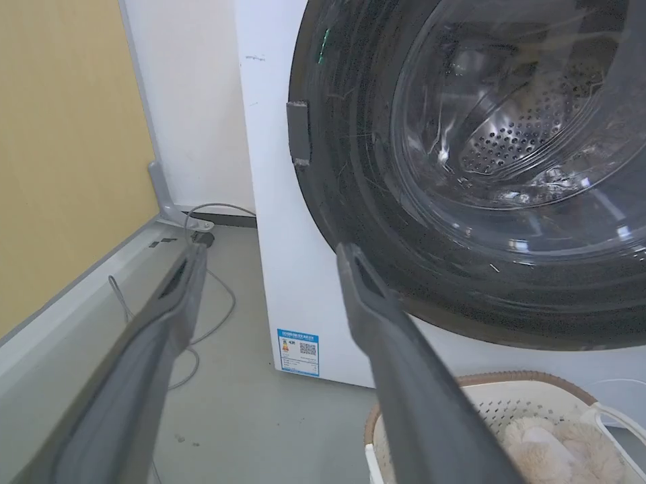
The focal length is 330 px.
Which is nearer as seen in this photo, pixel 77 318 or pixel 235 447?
pixel 235 447

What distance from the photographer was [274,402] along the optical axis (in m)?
0.587

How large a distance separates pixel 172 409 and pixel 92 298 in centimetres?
42.7

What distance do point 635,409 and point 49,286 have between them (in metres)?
1.086

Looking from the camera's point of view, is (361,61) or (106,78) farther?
(106,78)

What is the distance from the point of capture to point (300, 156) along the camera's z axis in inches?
12.93

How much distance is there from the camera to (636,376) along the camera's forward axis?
46.7 cm

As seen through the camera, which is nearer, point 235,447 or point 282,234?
point 282,234

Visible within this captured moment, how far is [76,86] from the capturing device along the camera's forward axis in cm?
66.9

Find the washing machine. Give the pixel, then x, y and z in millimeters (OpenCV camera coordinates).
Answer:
(282, 256), at (-56, 20, 448)

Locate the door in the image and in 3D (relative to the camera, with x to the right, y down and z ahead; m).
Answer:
(362, 222), at (0.042, -0.021, 0.376)

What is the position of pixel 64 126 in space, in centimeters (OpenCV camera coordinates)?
(-57.8, -26.0, 65.7)

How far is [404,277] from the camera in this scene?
1.333 ft

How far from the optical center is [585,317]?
0.389 metres

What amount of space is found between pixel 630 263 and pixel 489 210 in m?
0.140

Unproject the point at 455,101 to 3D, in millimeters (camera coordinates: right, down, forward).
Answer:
(137, -147, 358)

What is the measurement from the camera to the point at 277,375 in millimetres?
631

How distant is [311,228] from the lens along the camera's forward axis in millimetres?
414

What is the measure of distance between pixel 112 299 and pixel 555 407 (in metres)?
0.926
